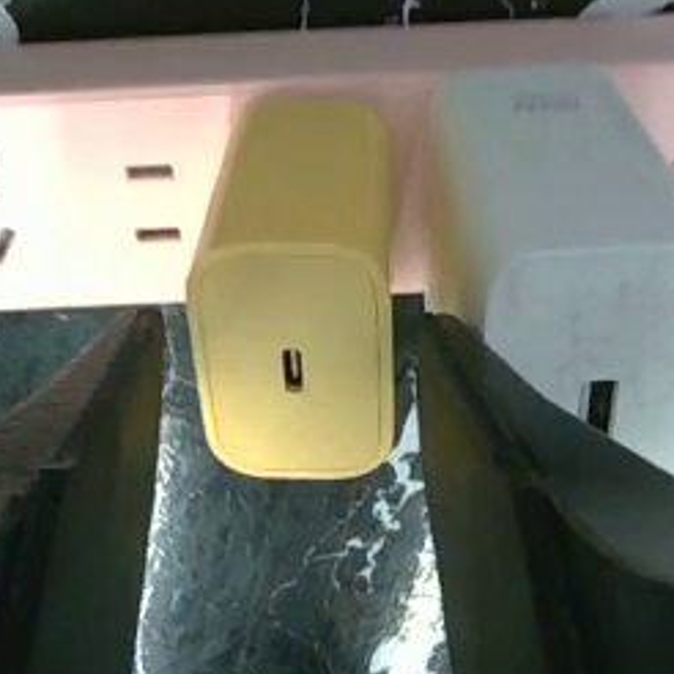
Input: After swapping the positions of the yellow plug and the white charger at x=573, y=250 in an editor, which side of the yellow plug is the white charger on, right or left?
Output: Left
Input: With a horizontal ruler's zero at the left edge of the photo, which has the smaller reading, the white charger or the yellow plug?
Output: The yellow plug
